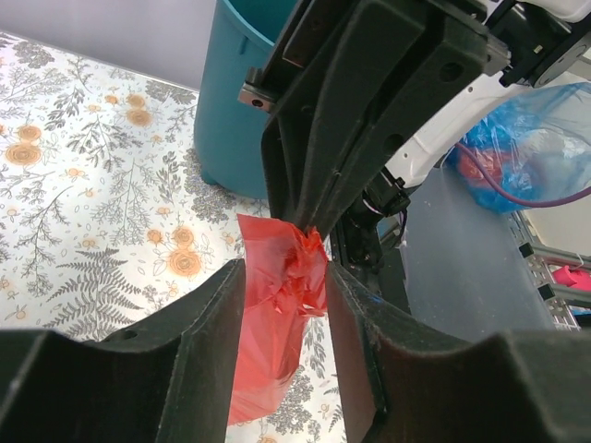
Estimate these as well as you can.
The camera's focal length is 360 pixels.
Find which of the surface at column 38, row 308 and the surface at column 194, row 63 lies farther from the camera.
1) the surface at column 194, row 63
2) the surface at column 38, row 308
1
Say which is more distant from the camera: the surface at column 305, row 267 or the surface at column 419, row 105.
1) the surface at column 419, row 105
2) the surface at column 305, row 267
2
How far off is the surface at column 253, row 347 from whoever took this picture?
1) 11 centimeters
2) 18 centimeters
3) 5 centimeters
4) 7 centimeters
2
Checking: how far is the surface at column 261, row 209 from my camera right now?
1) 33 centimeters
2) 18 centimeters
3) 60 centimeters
3
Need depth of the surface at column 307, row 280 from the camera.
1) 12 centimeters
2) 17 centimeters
2
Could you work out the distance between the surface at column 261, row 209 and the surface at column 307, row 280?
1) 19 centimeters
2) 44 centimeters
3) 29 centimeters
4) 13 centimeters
2
